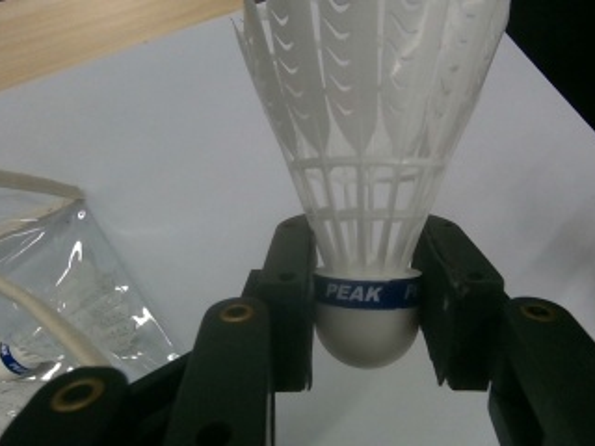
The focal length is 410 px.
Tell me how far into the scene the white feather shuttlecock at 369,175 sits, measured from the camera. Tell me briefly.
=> Depth: 76 millimeters.
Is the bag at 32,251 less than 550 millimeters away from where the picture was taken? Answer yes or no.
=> Yes
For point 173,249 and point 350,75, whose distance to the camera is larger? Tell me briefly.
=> Point 173,249, I'd say.
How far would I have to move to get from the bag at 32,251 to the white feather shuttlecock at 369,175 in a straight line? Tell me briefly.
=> About 303 millimeters, straight-line.
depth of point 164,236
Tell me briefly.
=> 324 millimeters from the camera.
